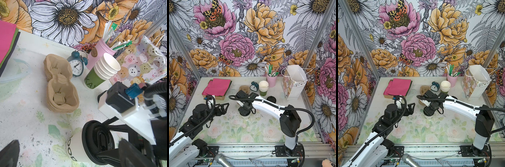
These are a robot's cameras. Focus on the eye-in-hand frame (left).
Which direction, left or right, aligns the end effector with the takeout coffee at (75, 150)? right
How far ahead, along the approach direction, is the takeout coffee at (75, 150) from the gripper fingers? 0.102 m
